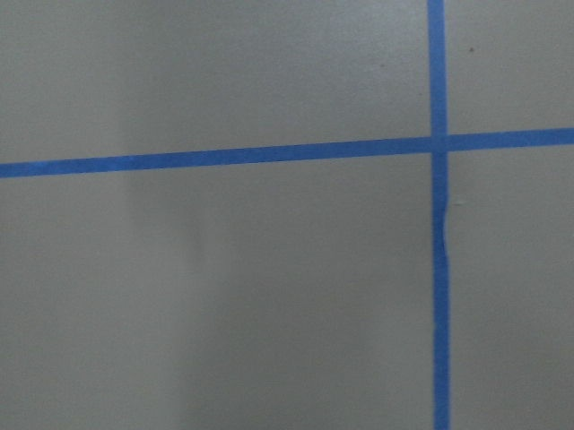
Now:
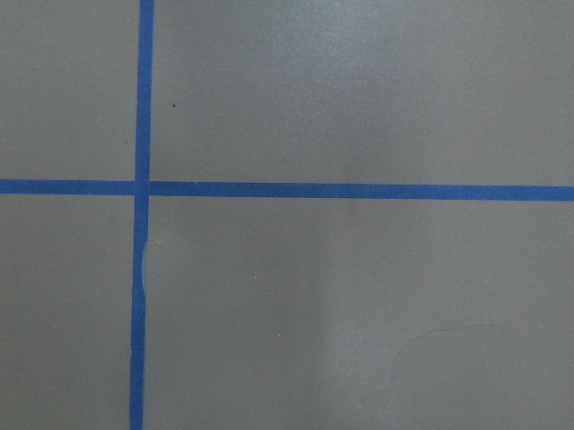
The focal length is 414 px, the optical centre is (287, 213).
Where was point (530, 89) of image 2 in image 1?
out of view
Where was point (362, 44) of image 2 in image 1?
out of view
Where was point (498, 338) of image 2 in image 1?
out of view
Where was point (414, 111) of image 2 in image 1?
out of view
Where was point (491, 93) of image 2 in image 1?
out of view
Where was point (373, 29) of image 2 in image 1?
out of view
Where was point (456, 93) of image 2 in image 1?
out of view
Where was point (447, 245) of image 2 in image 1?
out of view
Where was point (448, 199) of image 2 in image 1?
out of view
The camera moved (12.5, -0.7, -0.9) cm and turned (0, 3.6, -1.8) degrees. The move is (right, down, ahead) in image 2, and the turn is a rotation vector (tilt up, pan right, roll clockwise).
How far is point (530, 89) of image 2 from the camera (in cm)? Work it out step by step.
In image 1: out of view, so can't triangulate
Depth ~ 28.0 cm
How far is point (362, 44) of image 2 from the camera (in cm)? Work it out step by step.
In image 1: out of view, so can't triangulate
Depth ~ 28.3 cm
